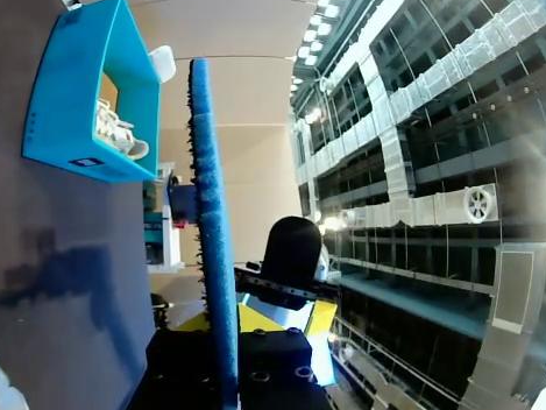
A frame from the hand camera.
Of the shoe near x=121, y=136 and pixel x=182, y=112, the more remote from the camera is pixel x=182, y=112.
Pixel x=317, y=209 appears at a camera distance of 8.33 m.
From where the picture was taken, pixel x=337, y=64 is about 6.40 m away.
